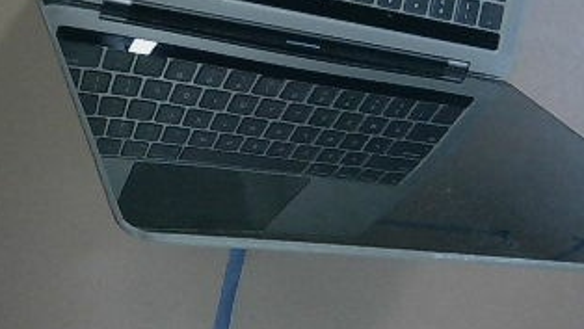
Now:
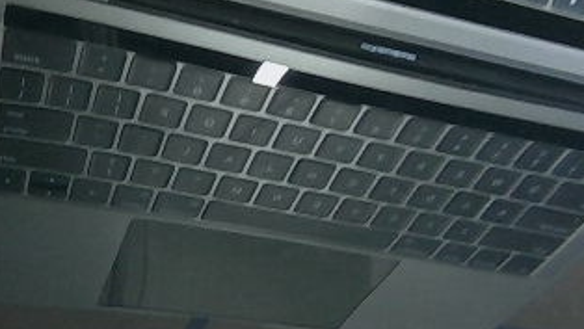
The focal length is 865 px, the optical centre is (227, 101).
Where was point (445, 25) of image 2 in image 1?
[337, 25]
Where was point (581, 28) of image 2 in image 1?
[422, 22]
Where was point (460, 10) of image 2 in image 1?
[346, 15]
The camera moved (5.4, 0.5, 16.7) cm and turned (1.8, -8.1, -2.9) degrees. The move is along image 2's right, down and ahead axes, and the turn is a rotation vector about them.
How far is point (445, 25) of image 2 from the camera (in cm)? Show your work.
Same point in image 1: (337, 25)
Lens distortion: small
Without the rotation = (337, 25) rotated by (-1.8, 8.1, 2.9) degrees = (467, 60)
Shift in y = 60 - 25 = 35 px
Pixels from centre = 60 - 101 = -41 px
Depth = (focal length * move down - pixels from centre * move ahead) / shift = (865 * 0.5 - (-41) * 16.7) / 35 = (432.5 - (-684.7)) / 35 = 1117.2 / 35 = 31.9 cm
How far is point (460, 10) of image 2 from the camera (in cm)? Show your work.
Same point in image 1: (346, 15)
Lens distortion: small
Without the rotation = (346, 15) rotated by (-1.8, 8.1, 2.9) degrees = (477, 50)
Shift in y = 50 - 10 = 40 px
Pixels from centre = 50 - 101 = -51 px
Depth = (focal length * move down - pixels from centre * move ahead) / shift = (865 * 0.5 - (-51) * 16.7) / 40 = (432.5 - (-851.7)) / 40 = 1284.2 / 40 = 32.1 cm
